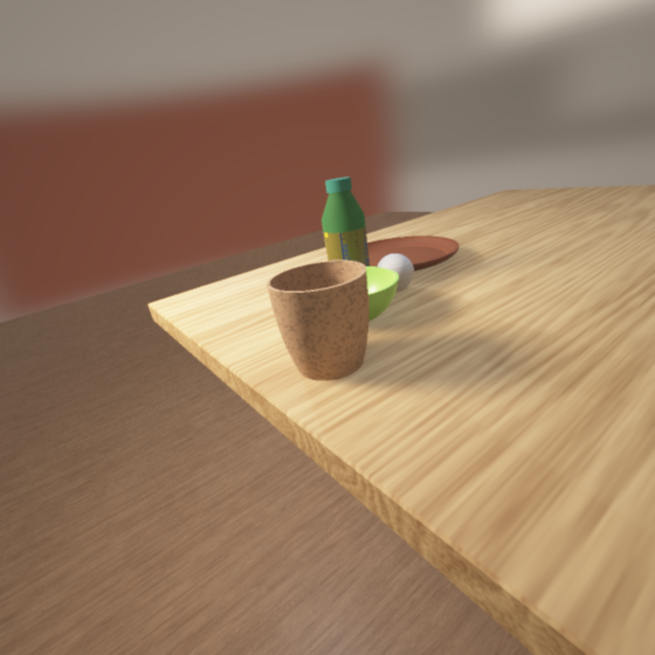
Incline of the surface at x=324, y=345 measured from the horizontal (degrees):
82
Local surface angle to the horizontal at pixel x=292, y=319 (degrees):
87
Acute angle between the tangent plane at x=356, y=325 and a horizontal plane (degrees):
84
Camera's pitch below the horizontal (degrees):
24
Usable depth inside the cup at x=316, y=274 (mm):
76
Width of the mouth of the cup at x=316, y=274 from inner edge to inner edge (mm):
76
